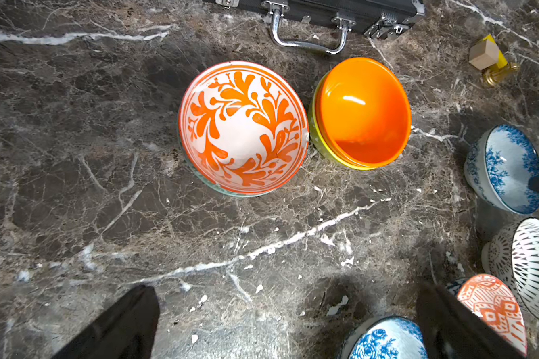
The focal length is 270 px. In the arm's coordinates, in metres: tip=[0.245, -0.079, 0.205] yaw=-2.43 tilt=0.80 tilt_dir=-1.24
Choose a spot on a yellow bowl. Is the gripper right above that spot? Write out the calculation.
Yellow bowl: at (317, 135)
Going straight down, the gripper lands at: (218, 249)
Gap right in the image ≈ 0.089 m
Gap up in the image ≈ 0.106 m
Image right, in the arm's axes = (cos(yaw), sin(yaw)) = (cos(-2.43), sin(-2.43)) = (-0.757, -0.653)
Image up, in the arm's axes = (-sin(yaw), cos(yaw)) = (0.653, -0.757)
Move = gap right × image right + gap up × image up = 0.089 × (-0.757, -0.653) + 0.106 × (0.653, -0.757) = (0.002, -0.138) m
New position = tip + move = (0.245, -0.079) + (0.002, -0.138) = (0.247, -0.217) m
Length of the move = √(0.002² + (-0.138)²) = 0.138 m
Lined up (within 0.02 m)? 0.138 ≥ 0.02, so no
